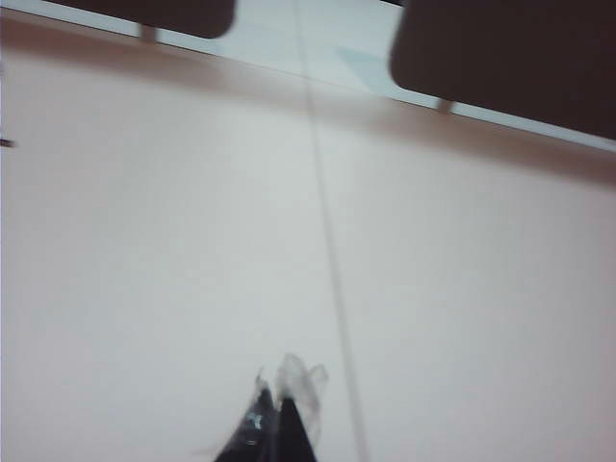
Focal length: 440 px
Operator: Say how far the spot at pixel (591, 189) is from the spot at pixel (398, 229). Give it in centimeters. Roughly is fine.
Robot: Approximately 33 cm.
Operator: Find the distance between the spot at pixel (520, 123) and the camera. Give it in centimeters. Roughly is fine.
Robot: 65 cm from the camera.
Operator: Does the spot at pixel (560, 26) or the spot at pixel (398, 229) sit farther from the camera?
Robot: The more distant is the spot at pixel (560, 26).
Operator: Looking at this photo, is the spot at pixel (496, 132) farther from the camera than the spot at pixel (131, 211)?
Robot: Yes.
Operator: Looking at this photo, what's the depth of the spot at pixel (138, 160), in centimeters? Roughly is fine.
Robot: Roughly 34 cm.
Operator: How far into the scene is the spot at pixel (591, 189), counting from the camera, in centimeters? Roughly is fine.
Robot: The camera is 55 cm from the spot at pixel (591, 189).
